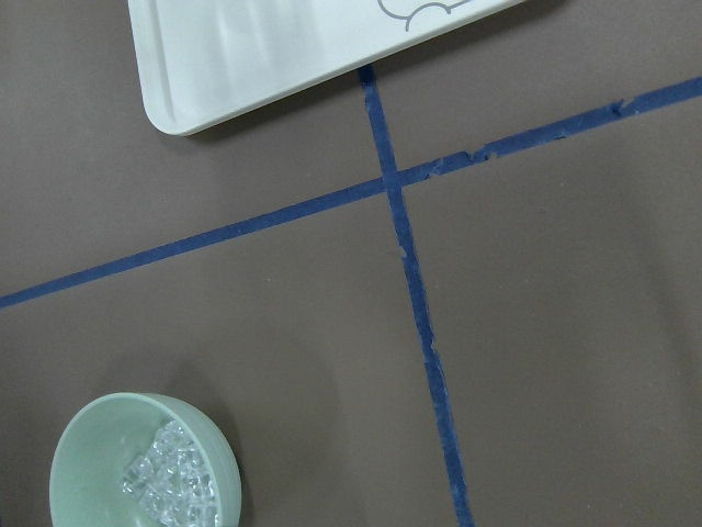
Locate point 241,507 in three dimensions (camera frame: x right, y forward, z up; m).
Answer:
(-0.076, 0.347, -0.168)

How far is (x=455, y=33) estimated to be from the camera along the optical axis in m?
0.306

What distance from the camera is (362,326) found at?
321 mm

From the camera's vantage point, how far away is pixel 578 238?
0.911 ft

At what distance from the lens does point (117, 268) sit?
15.57 inches

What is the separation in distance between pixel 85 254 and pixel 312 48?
243 millimetres

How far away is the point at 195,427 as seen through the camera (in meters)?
0.305

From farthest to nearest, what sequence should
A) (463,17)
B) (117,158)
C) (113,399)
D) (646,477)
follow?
1. (117,158)
2. (113,399)
3. (463,17)
4. (646,477)

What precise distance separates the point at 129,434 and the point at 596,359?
1.015ft

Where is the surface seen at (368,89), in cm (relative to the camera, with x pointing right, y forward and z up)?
(1.0, 32.5, 11.0)

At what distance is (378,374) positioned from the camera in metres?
0.315

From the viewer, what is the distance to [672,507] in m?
0.257

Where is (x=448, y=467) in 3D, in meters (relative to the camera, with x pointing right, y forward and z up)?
(0.056, 0.298, -0.121)

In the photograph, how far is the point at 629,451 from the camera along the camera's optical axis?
265 mm

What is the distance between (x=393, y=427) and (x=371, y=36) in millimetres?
245

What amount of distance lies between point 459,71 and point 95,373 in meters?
0.348

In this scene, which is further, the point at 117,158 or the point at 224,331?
the point at 117,158

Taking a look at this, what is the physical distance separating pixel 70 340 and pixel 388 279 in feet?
0.898

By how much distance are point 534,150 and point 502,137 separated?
0.020 metres

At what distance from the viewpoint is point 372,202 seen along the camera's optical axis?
321 mm

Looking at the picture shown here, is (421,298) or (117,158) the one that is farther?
(117,158)

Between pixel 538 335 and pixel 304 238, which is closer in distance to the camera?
pixel 538 335

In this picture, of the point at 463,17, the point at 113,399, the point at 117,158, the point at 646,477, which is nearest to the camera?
the point at 646,477
